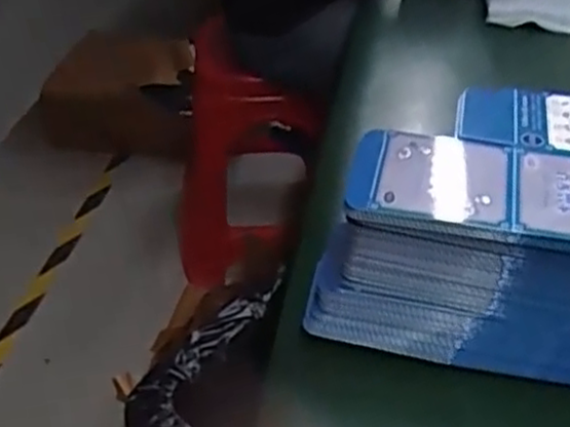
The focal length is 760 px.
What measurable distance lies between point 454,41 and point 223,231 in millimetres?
642

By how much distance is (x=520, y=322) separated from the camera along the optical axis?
0.45 metres

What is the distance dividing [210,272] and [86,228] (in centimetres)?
37.4

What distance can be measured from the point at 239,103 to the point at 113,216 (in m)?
0.48

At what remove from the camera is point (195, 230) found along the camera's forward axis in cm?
138.8

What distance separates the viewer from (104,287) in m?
1.53

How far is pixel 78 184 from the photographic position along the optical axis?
1685 mm

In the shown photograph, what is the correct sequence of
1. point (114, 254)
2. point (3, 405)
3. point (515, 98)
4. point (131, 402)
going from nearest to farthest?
point (515, 98) < point (131, 402) < point (3, 405) < point (114, 254)

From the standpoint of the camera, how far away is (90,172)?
1705mm

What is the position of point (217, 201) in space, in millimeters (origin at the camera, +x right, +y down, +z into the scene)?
(-122, -22, 1386)

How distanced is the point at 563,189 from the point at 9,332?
46.33 inches

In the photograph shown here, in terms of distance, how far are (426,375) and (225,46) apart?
1.07 meters

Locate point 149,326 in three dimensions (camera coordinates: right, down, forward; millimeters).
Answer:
(-252, 212, 1441)

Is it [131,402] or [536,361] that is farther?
[131,402]

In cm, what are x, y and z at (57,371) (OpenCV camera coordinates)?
(-40.5, 28.1, 138.7)

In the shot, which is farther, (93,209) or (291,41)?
(93,209)

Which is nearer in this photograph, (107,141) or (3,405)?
(3,405)

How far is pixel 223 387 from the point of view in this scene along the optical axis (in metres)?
0.72

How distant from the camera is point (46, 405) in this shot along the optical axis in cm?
130.6

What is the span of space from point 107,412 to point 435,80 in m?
0.80

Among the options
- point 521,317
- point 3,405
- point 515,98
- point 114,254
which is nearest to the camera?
point 521,317

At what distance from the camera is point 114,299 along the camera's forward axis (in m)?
1.50

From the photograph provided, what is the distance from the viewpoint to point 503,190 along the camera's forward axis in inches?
17.25
